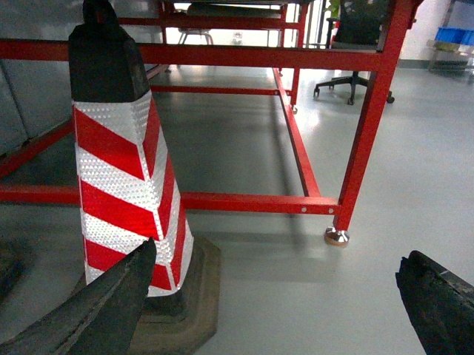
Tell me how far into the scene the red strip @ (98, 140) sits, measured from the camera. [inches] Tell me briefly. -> Roughly 19.3 inches from the viewpoint.
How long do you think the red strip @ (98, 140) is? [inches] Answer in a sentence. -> That's around 4.7 inches.
